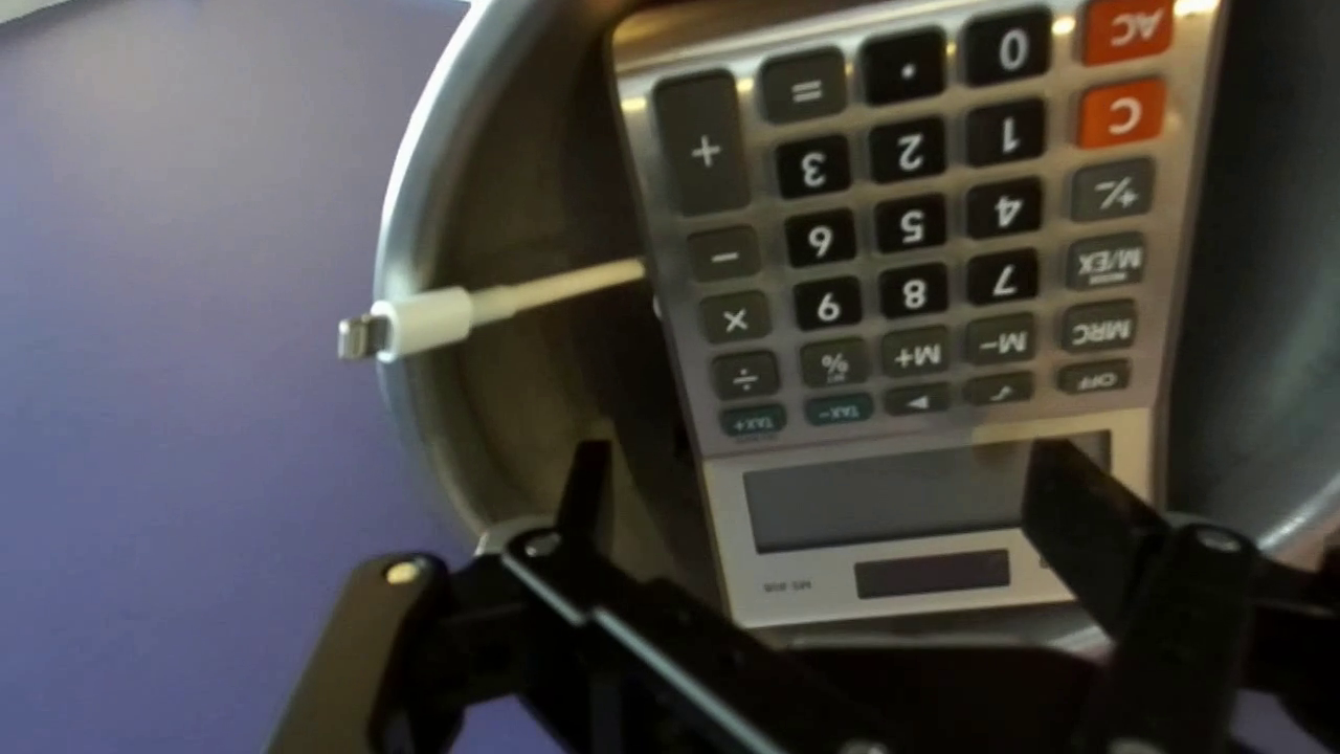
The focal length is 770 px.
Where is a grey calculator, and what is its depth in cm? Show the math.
Pixel: (910, 242)
Edges: (662, 313), (1177, 313)
Size in pixels = 1177 − 662 = 515 px
Physical size ≈ 10.3 cm
Distance from the camera = focal length × physical size / size in pixels = 770 × 10.3 / 515 = 15.4 cm
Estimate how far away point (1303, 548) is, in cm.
16.2
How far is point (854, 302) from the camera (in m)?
0.15
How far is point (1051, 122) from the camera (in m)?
0.14
